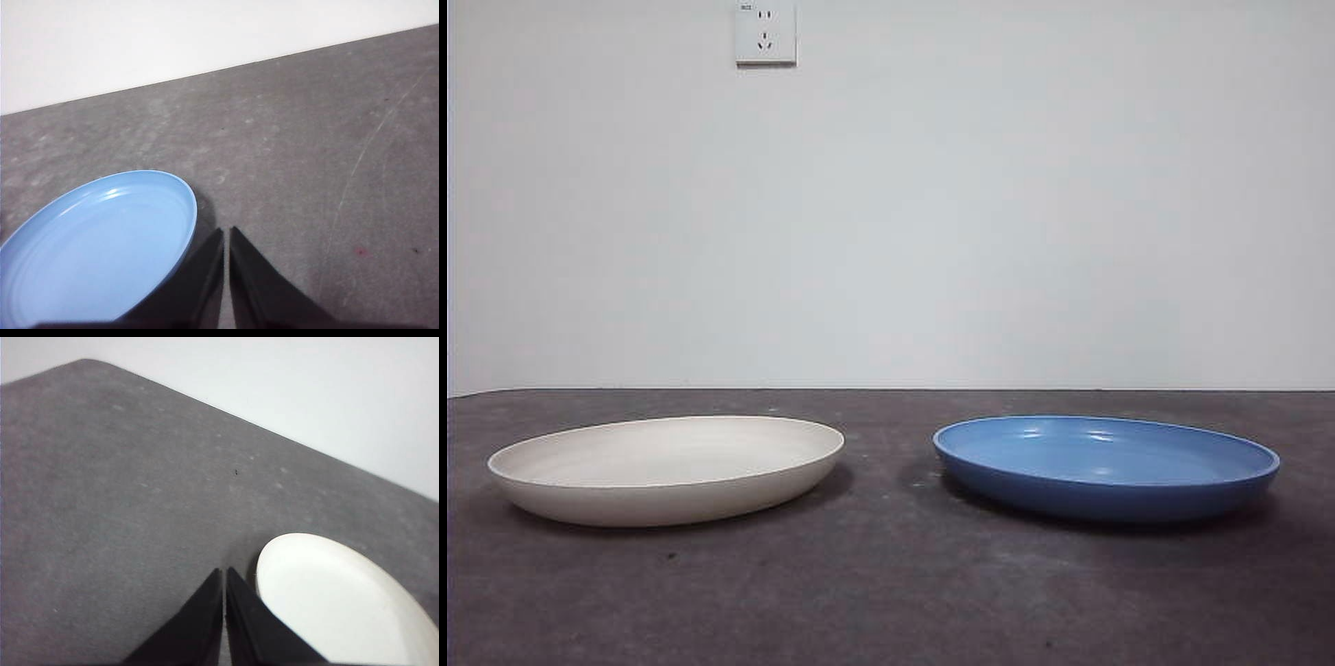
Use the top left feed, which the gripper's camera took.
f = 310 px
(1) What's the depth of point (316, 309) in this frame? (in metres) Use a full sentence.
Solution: The estimated depth of point (316, 309) from the camera is 0.070 metres.
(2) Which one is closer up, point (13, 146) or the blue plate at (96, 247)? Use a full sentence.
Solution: Checking point (13, 146) against the blue plate at (96, 247), the one with less depth is the blue plate at (96, 247).
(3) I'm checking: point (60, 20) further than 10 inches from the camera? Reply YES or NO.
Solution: YES
